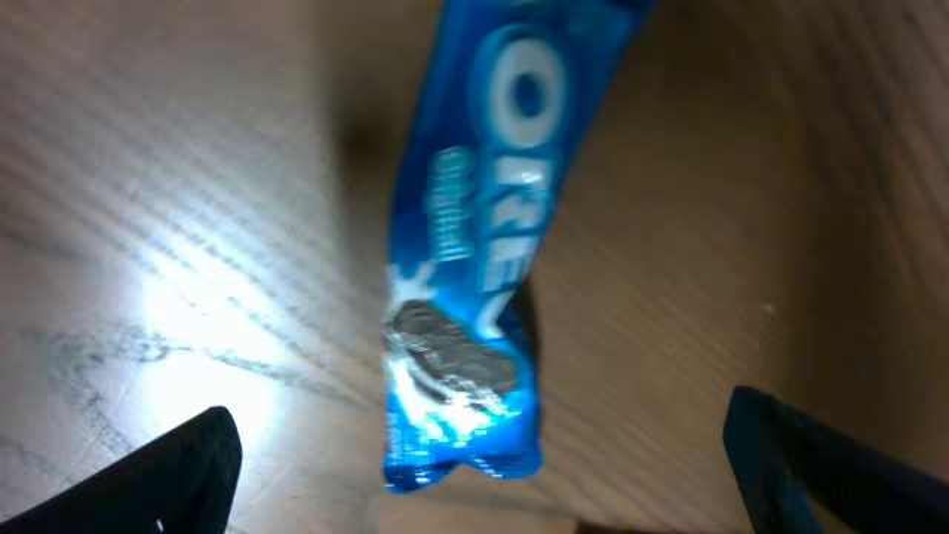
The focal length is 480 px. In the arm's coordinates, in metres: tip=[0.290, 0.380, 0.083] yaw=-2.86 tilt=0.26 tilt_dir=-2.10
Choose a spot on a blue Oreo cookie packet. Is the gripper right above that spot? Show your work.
Blue Oreo cookie packet: at (463, 282)
Spot straight below the gripper: (432, 321)
Error right in the picture: about 0.009 m
Error up in the picture: about 0.014 m
Picture right, in the arm's axes = (cos(yaw), sin(yaw)) = (cos(-2.86), sin(-2.86)) = (-0.961, -0.278)
Picture up, in the arm's axes = (-sin(yaw), cos(yaw)) = (0.278, -0.961)
Move = error right * picture right + error up * picture up = 0.009 * (-0.961, -0.278) + 0.014 * (0.278, -0.961) = (-0.005, -0.016) m
Target = tip + move = (0.290, 0.380) + (-0.005, -0.016) = (0.285, 0.364) m
Distance to move = sqrt((-0.005)^2 + (-0.016)^2) = 0.017 m
Lined up (within 0.02 m)? 0.017 < 0.02, so yes
